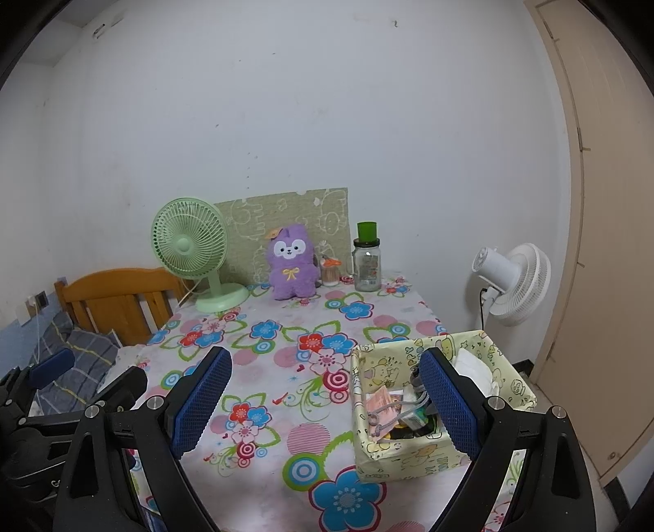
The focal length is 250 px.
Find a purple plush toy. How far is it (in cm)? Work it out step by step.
Pixel: (291, 262)
Endpoints: (269, 263), (313, 260)
Apparent size = √((313 - 269)² + (263 - 260)²) = 44 px
Physical size ≈ 12.6 cm
Depth = focal length × physical size / apparent size = 250 × 12.6 / 44 = 71.6 cm
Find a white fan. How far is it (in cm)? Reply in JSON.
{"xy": [513, 282], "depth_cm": 63.7}
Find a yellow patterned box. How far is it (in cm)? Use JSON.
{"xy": [413, 458], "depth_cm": 17.9}
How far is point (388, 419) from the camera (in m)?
0.25
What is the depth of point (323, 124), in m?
0.65
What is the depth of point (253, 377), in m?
0.41
